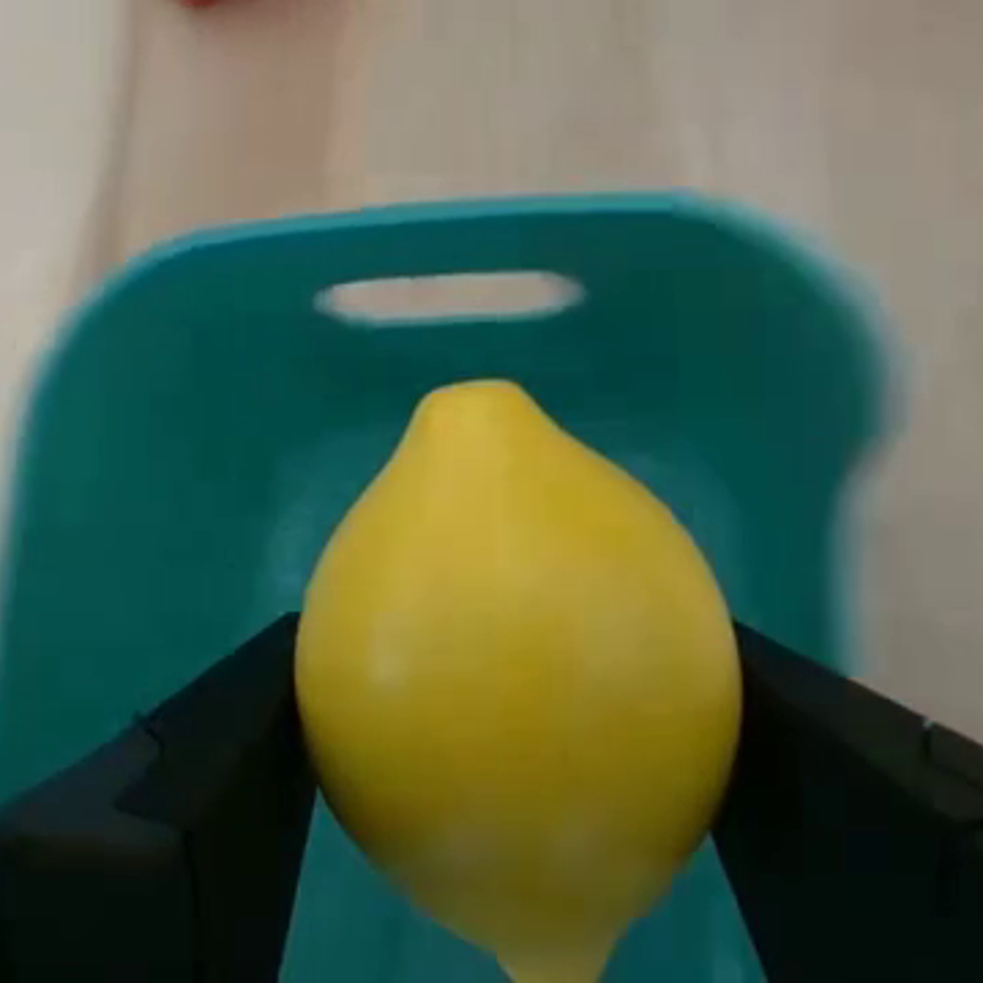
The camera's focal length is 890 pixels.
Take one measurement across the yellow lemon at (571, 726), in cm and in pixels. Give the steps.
Actual size ≈ 4.2 cm
Opposite edges: (332, 538), (703, 830)
Apparent size = √((703 − 332)² + (830 − 538)²) = 472 px
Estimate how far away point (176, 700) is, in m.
0.079
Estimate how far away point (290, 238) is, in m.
0.107
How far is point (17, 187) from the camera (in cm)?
19.3
